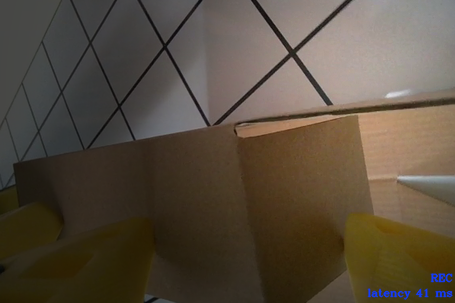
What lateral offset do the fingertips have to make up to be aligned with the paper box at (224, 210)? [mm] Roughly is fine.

left 6 millimeters

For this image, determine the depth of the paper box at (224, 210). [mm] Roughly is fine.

77 millimeters

